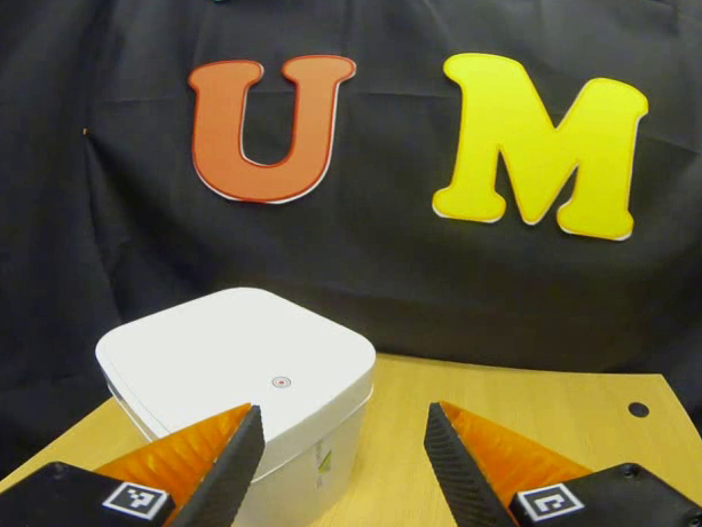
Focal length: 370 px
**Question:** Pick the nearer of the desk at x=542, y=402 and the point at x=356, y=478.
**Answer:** point at x=356, y=478

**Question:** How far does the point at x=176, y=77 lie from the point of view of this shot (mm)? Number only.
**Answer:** 550

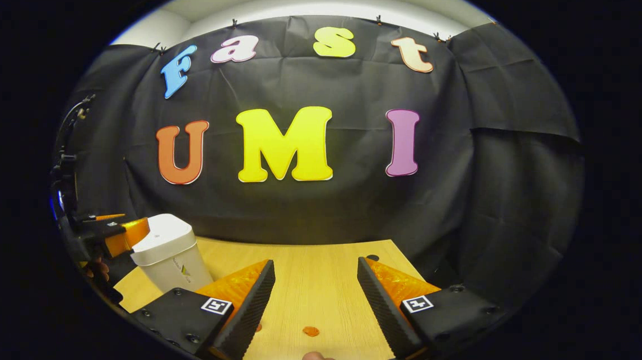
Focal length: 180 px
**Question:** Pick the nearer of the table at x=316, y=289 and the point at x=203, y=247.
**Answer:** table at x=316, y=289

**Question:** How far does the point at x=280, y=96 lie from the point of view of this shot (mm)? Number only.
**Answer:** 636

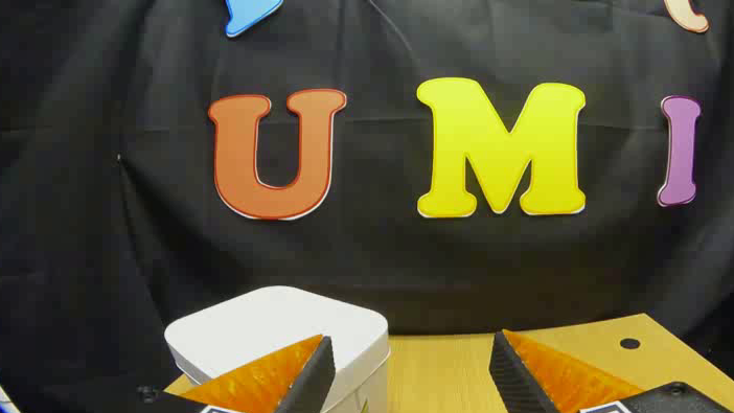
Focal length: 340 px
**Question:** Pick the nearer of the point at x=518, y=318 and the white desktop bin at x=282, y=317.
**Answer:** white desktop bin at x=282, y=317

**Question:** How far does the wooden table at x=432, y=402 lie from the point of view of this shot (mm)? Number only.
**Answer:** 465

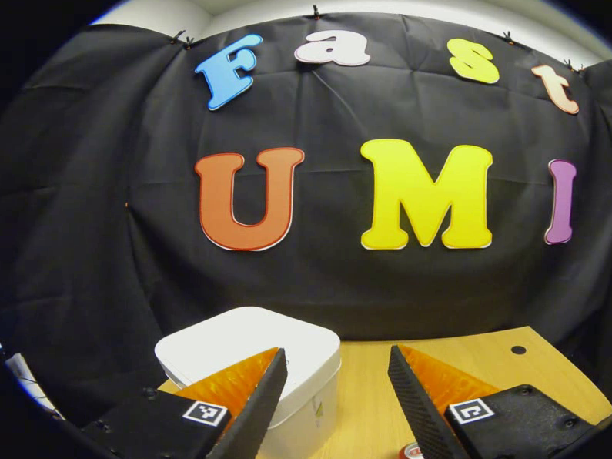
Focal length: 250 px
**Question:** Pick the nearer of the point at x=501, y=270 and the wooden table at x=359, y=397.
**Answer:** wooden table at x=359, y=397

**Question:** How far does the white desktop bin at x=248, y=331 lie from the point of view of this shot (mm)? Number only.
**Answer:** 283

